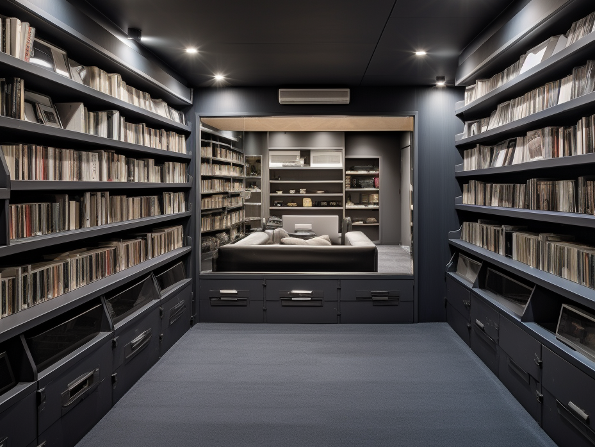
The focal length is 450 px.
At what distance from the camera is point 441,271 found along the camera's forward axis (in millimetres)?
4664

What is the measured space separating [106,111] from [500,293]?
3.09 m

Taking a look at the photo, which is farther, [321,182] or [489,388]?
[321,182]

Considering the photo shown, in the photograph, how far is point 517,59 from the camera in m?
3.23

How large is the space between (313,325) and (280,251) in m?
0.83

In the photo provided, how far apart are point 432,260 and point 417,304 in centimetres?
49

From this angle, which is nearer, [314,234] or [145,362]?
[145,362]

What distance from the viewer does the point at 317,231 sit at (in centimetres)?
807

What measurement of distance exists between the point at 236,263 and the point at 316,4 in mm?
2800

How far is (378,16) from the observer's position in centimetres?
298

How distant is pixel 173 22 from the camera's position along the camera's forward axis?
315 centimetres

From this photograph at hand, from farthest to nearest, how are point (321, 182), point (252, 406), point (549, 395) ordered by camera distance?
point (321, 182), point (252, 406), point (549, 395)

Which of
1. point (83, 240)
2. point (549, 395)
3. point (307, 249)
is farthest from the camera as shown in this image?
point (307, 249)

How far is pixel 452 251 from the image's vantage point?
4.60m

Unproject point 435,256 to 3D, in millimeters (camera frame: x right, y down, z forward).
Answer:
(1465, 351, 4672)

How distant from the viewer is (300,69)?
4216 mm

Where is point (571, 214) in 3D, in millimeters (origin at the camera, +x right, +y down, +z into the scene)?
(1501, -49, 2390)

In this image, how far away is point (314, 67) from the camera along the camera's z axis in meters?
4.15

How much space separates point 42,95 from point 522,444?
3.27 m

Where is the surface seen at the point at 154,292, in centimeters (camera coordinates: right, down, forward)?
(-116, 57, 373)

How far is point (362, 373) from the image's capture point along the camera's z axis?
130 inches

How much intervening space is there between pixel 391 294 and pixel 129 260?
2.58m

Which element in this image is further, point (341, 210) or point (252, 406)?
point (341, 210)
